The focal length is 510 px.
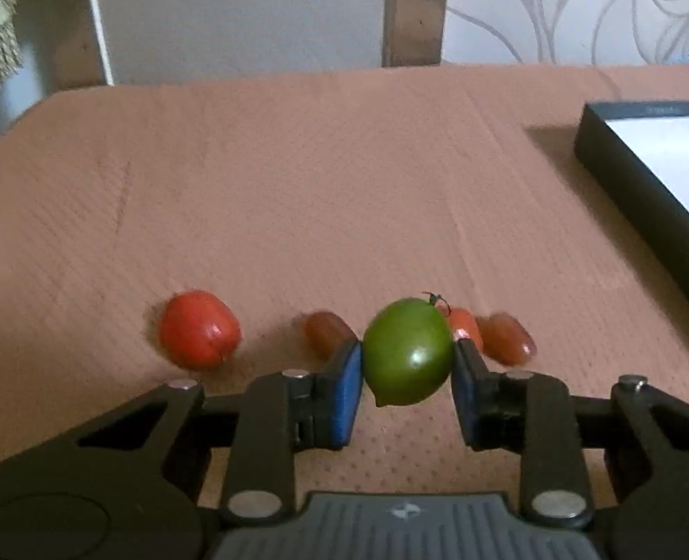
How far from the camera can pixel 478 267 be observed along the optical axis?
0.262m

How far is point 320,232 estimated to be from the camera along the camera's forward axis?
0.926ft

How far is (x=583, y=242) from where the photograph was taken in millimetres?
273

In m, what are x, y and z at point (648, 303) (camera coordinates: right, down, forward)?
(0.160, 0.016, 0.240)

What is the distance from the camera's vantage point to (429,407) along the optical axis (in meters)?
0.209

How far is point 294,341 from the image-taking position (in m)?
0.234

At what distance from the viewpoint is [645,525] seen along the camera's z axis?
0.169 feet

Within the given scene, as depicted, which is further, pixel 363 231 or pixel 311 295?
pixel 363 231

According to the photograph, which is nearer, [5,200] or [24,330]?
[24,330]

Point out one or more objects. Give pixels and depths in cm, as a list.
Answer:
- green fruit (408,361): 14.5 cm
- tan bench (286,185): 31.1 cm

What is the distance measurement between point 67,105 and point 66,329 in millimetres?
270

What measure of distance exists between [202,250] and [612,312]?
21.9 cm

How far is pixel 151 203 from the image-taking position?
301 millimetres

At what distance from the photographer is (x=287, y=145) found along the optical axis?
342 mm

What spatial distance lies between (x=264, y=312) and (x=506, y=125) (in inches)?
9.28

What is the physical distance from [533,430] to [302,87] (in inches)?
14.77

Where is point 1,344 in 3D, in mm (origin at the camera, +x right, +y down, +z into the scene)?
(-183, 38, 227)

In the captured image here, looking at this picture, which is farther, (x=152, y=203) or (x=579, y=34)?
(x=579, y=34)
